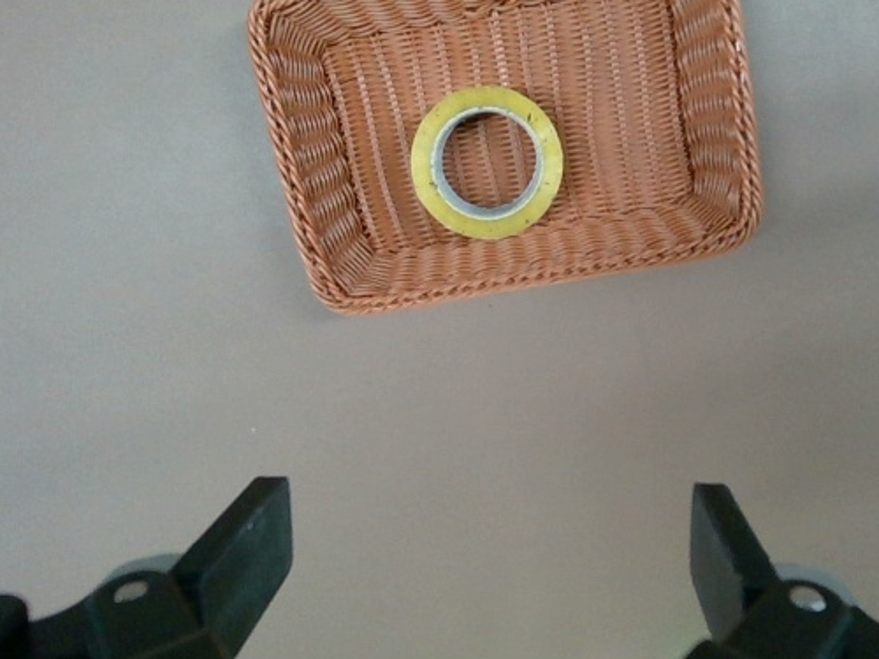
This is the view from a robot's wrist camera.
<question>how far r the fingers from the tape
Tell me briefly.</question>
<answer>Straight-line range from the fingertips to the tape: 16.4 inches.</answer>
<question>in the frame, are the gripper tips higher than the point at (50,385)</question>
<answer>No.</answer>
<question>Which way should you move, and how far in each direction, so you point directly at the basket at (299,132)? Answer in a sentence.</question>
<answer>To face the basket head-on, the hand should translate 6.5 inches to the left and 5.1 inches up.</answer>
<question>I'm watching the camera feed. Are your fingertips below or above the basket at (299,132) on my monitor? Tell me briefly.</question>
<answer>The fingertips appear below the basket at (299,132) in the photo.</answer>
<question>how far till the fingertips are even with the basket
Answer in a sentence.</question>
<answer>The along-axis distance from the fingertips to the basket works out to 14.0 inches.</answer>
